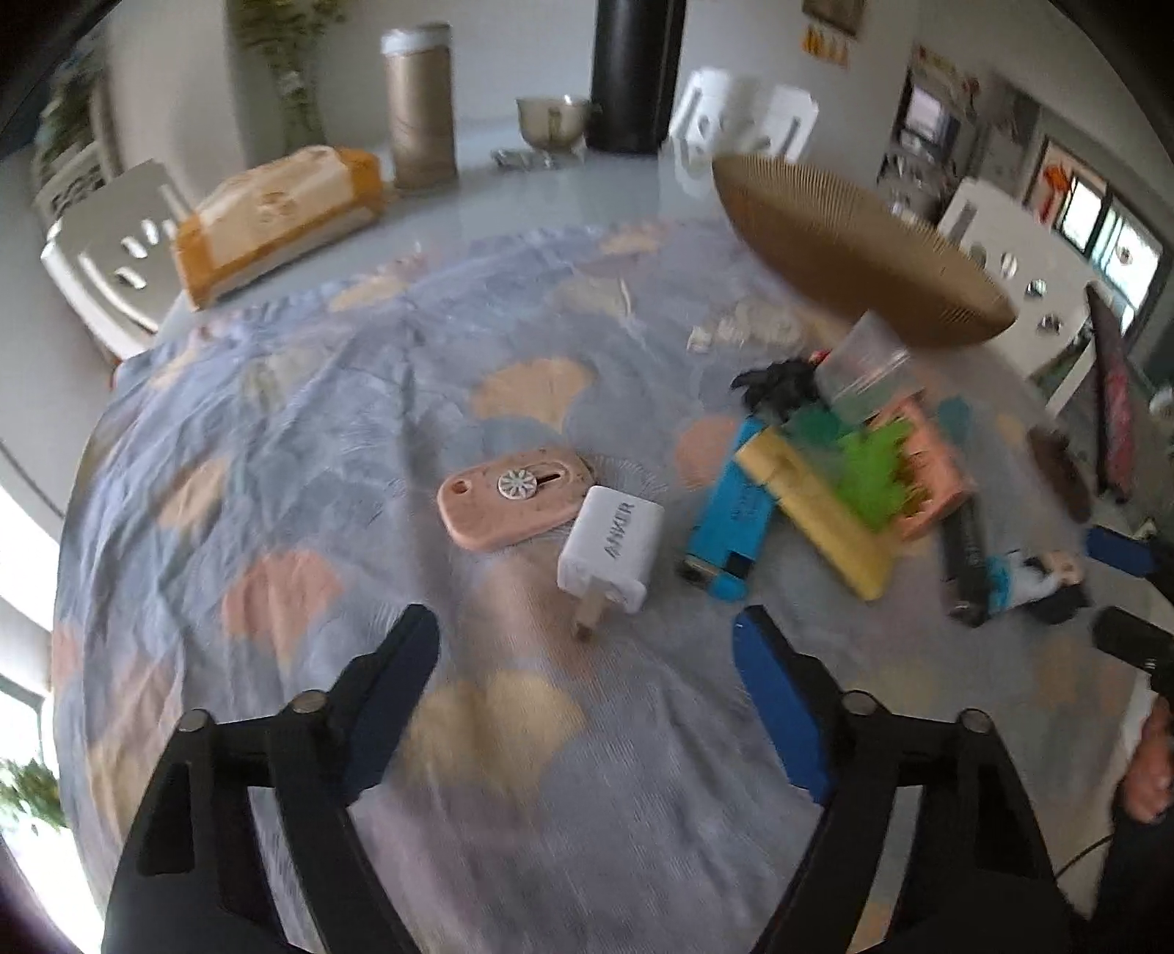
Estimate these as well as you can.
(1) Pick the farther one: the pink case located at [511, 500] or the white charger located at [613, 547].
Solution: The pink case.
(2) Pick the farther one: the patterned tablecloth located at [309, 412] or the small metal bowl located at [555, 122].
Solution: The small metal bowl.
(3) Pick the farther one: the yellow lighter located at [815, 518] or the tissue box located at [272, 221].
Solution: The tissue box.
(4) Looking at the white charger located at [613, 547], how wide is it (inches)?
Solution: Roughly 1.0 in.
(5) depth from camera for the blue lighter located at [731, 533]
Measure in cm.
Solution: Roughly 14.8 cm.
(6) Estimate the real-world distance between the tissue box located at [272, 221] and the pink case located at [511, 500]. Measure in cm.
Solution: Roughly 32.4 cm.
